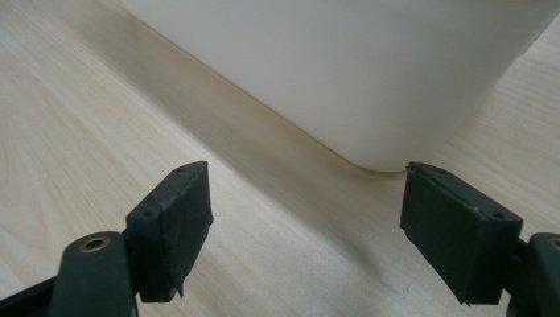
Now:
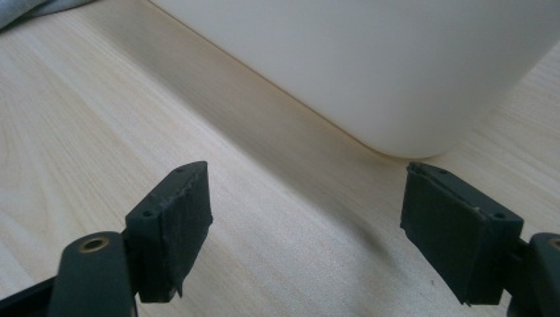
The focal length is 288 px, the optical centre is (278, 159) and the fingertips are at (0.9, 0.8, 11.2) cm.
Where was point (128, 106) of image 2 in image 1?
[123, 125]
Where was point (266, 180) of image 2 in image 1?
[252, 194]
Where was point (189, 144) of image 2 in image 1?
[180, 161]
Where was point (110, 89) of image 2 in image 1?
[106, 109]
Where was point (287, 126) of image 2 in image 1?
[272, 142]
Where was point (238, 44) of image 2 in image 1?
[226, 65]
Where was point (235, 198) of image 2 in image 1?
[223, 212]
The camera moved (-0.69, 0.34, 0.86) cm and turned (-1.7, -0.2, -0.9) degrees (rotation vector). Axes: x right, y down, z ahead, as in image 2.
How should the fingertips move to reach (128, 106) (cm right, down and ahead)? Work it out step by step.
Same point in image 1: (123, 125)
Lens distortion: small
Without the rotation = (123, 125) rotated by (1.7, 0.2, 0.9) degrees = (124, 114)
Parallax in y = 114 − 106 = 8 px, too small to triangulate
Depth ≈ 15.7 cm
Right of the camera = (x − centre x) × depth ÷ focal length = (128 − 278) × 15.7 ÷ 288 = -8.2 cm
Down from the camera = (y − centre y) × depth ÷ focal length = (106 − 159) × 15.7 ÷ 288 = -2.9 cm
From the fingertips = (right, down, depth) − fingertips = (-8.2, -2.9, 15.7) − (0.9, 0.8, 11.2) = (-9.1, -3.7, 4.5) cm
Is that point where the fingertips would close? no
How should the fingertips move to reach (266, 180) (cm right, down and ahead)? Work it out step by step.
Same point in image 1: (252, 194)
Lens distortion: small
Without the rotation = (252, 194) rotated by (1.7, 0.2, 0.9) degrees = (253, 185)
Parallax in x = 253 − 266 = -13 px
Pixels from centre = 253 − 278 = -25 px
Depth = (focal length × move right − pixels from centre × move ahead) ÷ parallax = (288 × (-0.69) − (-25) × 0.86) ÷ (-13) = (-198.72 − (-21.5)) ÷ (-13) = -177.22 ÷ (-13) = 13.6 cm
Right of the camera = (x − centre x) × depth ÷ focal length = (266 − 278) × 13.6 ÷ 288 = -0.6 cm
Down from the camera = (y − centre y) × depth ÷ focal length = (180 − 159) × 13.6 ÷ 288 = 1.0 cm
From the fingertips = (right, down, depth) − fingertips = (-0.6, 1.0, 13.6) − (0.9, 0.8, 11.2) = (-1.5, 0.2, 2.4) cm
Is that point where the fingertips would close? no
